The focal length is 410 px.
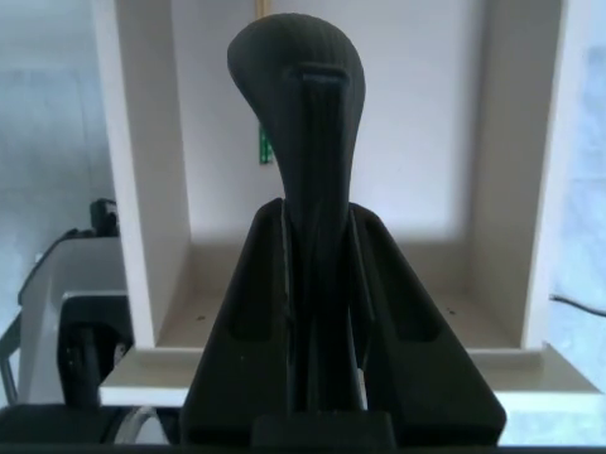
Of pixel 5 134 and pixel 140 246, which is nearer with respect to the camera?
pixel 140 246

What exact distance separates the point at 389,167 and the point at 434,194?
62 millimetres

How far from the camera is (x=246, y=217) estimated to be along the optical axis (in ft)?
1.619

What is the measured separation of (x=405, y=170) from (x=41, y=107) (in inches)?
30.23

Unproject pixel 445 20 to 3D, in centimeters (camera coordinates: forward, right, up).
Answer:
(43.1, 14.7, 21.4)

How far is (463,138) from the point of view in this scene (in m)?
0.459

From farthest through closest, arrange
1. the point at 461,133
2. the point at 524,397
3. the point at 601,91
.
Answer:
the point at 601,91 > the point at 461,133 > the point at 524,397

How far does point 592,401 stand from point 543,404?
4.0 centimetres

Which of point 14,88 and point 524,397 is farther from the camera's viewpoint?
point 14,88

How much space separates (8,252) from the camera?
0.931m

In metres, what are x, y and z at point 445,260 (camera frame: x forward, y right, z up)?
(0.494, 0.167, -0.040)

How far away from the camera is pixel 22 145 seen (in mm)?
851

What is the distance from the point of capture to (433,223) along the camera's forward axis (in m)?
0.489

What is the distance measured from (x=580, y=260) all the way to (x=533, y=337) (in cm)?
59.7

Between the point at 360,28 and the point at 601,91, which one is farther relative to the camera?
the point at 601,91

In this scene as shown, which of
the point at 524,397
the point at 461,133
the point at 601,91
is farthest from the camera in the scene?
the point at 601,91

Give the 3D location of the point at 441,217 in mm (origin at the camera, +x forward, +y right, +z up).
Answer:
(487, 160, 11)

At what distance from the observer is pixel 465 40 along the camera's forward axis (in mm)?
434

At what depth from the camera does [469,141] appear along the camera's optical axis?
1.499 ft

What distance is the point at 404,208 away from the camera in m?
0.485

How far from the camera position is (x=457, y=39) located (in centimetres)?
43.5

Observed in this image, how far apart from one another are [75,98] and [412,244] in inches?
28.84

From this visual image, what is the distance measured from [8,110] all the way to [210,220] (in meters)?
0.649
